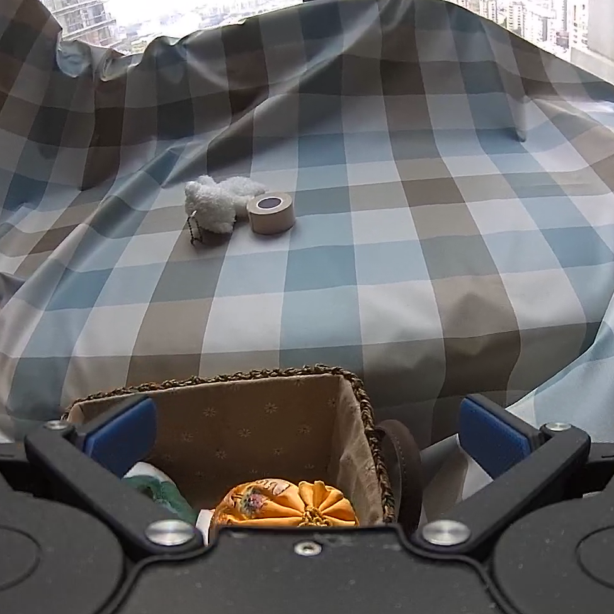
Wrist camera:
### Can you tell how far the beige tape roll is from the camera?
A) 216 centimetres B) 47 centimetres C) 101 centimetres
B

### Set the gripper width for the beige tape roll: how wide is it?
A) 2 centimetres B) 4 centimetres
B

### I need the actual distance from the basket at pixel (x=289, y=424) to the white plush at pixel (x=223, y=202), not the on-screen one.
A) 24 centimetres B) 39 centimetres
A

